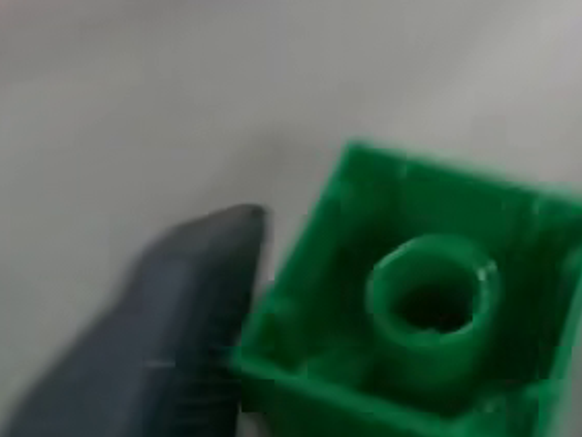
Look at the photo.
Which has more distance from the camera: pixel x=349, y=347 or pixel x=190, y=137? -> pixel x=190, y=137
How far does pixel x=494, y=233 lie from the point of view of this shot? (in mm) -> 92
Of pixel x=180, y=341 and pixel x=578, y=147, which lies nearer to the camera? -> pixel x=180, y=341
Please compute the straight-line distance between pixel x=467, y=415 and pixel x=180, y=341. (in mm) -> 36
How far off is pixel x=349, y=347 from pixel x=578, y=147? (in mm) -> 46
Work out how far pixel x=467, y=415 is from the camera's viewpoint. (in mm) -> 91
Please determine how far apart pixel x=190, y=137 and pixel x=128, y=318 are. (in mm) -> 51
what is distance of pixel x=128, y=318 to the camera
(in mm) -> 75
